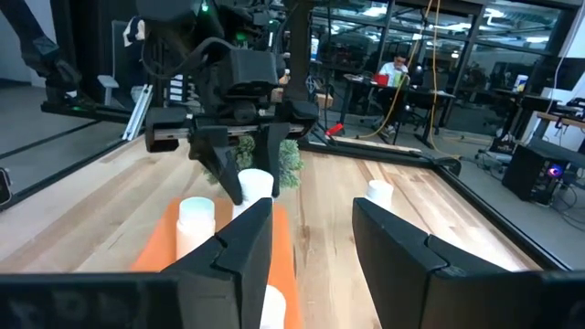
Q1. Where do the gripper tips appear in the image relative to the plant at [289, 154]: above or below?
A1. Below.

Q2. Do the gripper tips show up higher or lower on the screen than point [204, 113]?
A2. Lower.

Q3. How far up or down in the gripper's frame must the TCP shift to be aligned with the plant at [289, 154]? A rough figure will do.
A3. Down: 8cm.

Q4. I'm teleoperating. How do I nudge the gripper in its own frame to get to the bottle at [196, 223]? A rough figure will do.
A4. Left: 11cm, down: 11cm, forward: 17cm.

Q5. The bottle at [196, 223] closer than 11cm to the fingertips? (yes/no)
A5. No.

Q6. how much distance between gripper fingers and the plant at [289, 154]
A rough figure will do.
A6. About 31cm.

